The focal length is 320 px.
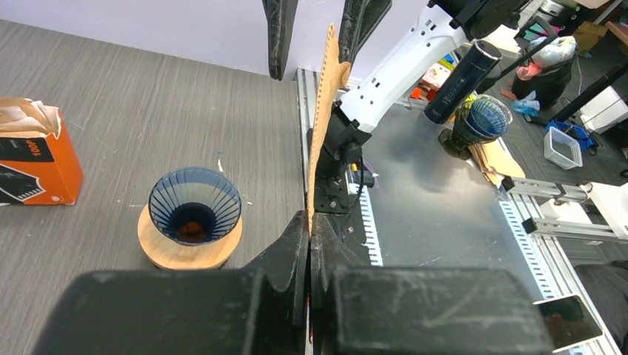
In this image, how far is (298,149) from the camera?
64.6cm

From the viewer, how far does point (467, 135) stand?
0.737 metres

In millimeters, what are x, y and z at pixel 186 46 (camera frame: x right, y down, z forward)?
(-280, -293, 703)

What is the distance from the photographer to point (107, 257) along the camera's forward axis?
42.5cm

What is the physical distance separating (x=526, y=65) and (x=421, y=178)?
2827mm

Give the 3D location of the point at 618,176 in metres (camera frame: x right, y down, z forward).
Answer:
(2.613, -0.027, 2.714)

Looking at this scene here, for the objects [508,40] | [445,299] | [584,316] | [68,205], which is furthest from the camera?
[508,40]

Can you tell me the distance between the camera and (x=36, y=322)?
0.364m

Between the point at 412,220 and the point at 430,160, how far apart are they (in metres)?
0.194

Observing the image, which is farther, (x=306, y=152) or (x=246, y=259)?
(x=306, y=152)

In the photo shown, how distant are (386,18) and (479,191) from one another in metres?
0.446

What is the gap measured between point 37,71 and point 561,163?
3.102m

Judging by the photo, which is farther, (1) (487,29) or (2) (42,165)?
(1) (487,29)

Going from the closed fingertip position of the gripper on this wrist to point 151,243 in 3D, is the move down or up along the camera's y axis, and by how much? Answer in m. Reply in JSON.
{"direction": "down", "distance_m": 0.055}

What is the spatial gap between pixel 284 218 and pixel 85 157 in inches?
12.92

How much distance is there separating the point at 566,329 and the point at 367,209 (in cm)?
41.1

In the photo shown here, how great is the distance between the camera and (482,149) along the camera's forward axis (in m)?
0.785

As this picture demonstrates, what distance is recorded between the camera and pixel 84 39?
64.3 cm

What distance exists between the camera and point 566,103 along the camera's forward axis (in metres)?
3.160

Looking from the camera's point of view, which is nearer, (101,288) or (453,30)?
(101,288)

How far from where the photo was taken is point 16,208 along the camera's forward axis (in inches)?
16.75

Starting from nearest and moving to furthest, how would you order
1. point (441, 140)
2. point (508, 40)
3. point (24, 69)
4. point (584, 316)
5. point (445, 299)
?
point (445, 299), point (24, 69), point (584, 316), point (441, 140), point (508, 40)

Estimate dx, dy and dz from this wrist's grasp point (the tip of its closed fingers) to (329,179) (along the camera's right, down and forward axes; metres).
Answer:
(0.031, -0.018, 0.456)

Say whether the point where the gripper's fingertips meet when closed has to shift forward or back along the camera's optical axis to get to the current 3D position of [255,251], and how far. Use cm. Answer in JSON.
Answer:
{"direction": "forward", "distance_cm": 34.5}

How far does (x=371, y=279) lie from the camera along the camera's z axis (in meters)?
0.034

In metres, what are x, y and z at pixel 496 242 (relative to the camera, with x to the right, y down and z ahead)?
(0.380, 0.130, 0.660)

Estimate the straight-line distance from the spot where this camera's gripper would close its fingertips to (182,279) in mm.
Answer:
116
